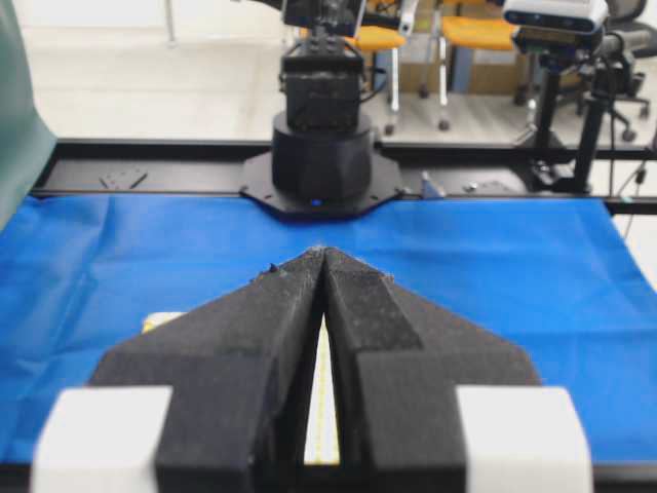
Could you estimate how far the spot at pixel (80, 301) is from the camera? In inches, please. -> 25.2 in
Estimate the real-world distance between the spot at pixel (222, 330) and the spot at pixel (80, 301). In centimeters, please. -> 59.2 cm
